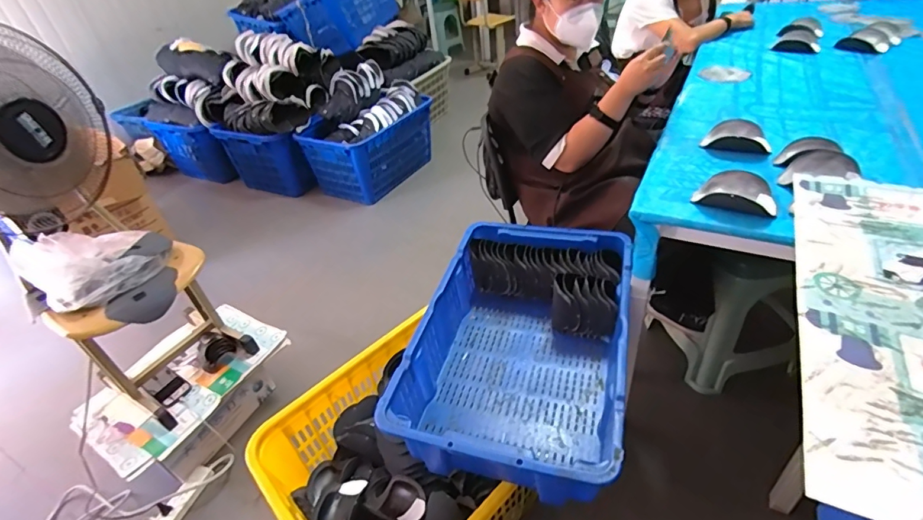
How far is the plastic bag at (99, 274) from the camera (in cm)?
113.0
